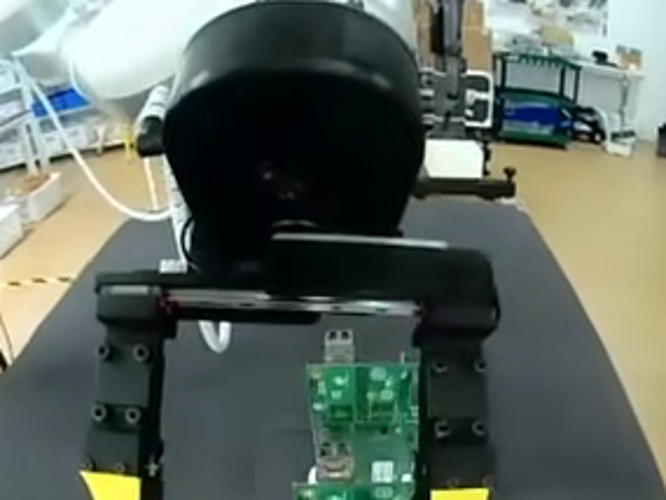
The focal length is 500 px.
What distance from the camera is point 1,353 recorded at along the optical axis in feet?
4.867

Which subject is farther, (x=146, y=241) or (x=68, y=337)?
(x=146, y=241)

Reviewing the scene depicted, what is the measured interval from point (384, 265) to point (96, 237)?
2849mm

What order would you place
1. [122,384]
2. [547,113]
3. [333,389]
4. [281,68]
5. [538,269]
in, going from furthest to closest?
[547,113], [538,269], [333,389], [122,384], [281,68]

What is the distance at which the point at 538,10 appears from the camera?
11.728ft

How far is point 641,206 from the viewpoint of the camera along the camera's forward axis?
262.7cm

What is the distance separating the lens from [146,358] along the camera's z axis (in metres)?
0.151

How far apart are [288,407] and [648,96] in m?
4.818

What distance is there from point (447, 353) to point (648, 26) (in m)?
4.887

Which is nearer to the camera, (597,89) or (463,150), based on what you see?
(463,150)

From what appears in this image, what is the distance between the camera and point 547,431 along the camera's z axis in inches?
14.68

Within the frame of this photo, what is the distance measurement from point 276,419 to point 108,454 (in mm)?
289

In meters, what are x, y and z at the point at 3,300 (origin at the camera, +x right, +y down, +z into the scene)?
(-1.717, 0.172, 2.162)

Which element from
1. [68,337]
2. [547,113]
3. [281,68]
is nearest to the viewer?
[281,68]

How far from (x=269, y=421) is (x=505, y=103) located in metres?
3.643

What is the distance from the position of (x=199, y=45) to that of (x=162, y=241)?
65.5 centimetres

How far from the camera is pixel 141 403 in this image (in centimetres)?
14.5

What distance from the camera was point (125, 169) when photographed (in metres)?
3.668

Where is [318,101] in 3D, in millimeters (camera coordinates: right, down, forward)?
(-3, -35, 111)

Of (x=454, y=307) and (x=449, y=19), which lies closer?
(x=454, y=307)

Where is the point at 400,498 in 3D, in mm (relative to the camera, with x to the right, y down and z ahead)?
(29, 104, 188)

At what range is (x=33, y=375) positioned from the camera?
0.477 metres

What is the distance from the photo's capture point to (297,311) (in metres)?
0.166
